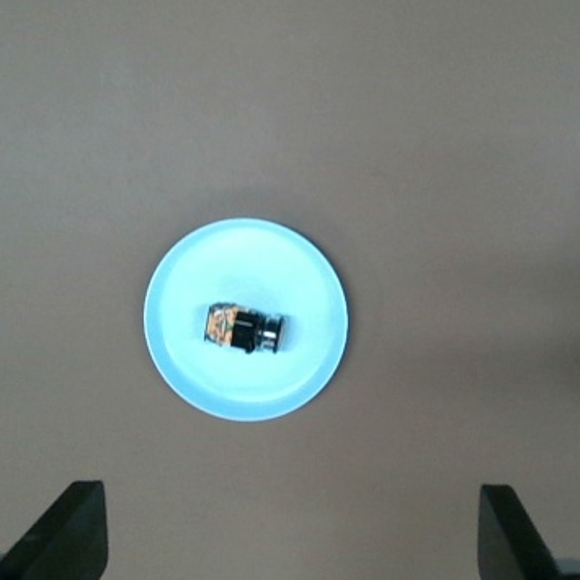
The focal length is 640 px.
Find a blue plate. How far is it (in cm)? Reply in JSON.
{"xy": [255, 263], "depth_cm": 58.3}
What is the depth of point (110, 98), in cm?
57.4
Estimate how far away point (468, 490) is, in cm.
60.5
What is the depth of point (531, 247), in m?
0.575
